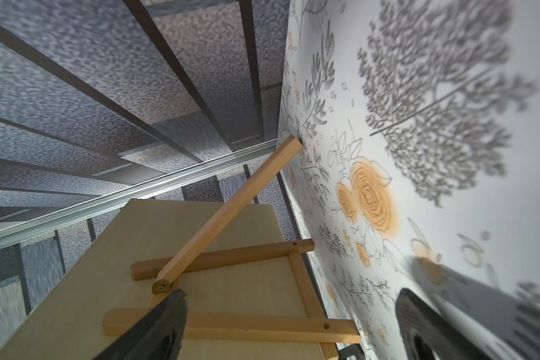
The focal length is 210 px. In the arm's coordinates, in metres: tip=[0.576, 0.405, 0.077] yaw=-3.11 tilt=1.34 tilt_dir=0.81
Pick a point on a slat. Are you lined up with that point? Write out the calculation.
Slat: at (258, 255)
Spot straight below the gripper: (406, 256)
Error right in the image ≈ -0.040 m
Error up in the image ≈ -0.234 m
Image right, in the arm's axes = (cos(yaw), sin(yaw)) = (cos(-3.11), sin(-3.11)) = (-1.000, -0.032)
Image up, in the arm's axes = (-sin(yaw), cos(yaw)) = (0.032, -1.000)
Move = error right × image right + error up × image up = -0.040 × (-1.000, -0.032) + (-0.234) × (0.032, -1.000) = (0.033, 0.235) m
Target = tip + move = (0.576, 0.405) + (0.033, 0.235) = (0.609, 0.640) m
Distance to move = √(0.033² + 0.235²) = 0.237 m
Lined up (within 0.02 m)? 0.237 ≥ 0.02, so no
